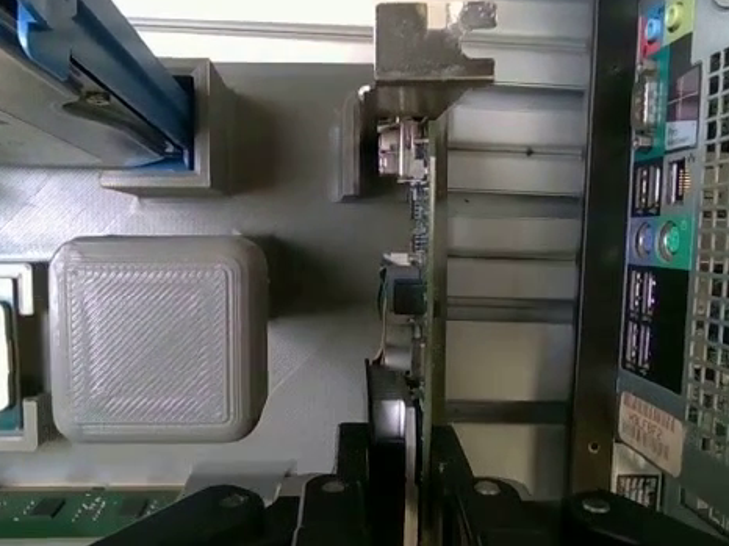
[request] Can you see the grey holder? Return a boolean.
[reply] true
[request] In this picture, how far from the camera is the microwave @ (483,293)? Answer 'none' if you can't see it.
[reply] none
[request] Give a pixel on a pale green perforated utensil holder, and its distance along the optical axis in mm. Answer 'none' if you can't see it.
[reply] none
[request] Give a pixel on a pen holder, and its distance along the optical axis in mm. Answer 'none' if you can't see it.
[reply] none
[request] How far back from the lens is point (141,354)?
[reply] 81mm
